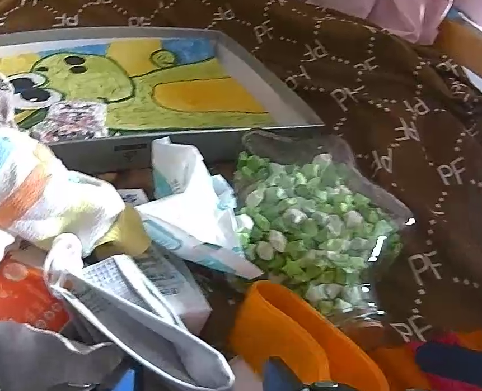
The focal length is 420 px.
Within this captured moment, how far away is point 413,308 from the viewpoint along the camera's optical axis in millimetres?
290

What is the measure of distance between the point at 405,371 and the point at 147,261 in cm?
18.0

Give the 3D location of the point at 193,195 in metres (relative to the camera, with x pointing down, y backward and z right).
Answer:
(0.000, -0.212, -0.024)

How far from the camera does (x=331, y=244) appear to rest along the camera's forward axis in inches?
10.07

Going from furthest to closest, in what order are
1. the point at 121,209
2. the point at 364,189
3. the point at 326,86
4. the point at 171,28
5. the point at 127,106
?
the point at 171,28, the point at 326,86, the point at 127,106, the point at 364,189, the point at 121,209

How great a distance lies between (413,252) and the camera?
322 mm

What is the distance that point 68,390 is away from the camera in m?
0.085

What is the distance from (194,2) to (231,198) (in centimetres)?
45.0

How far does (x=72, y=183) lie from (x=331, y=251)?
157 millimetres

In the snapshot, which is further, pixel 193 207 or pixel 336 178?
pixel 336 178

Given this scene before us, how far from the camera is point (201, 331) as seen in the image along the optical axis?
23.7 centimetres

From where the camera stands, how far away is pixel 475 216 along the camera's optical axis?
351 millimetres

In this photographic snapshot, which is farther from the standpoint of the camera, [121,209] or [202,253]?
[202,253]

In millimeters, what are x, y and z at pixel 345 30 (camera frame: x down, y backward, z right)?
(-219, -507, 138)

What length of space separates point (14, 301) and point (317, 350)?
143 millimetres

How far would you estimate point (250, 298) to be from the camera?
0.709 ft

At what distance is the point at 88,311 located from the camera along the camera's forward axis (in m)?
0.156
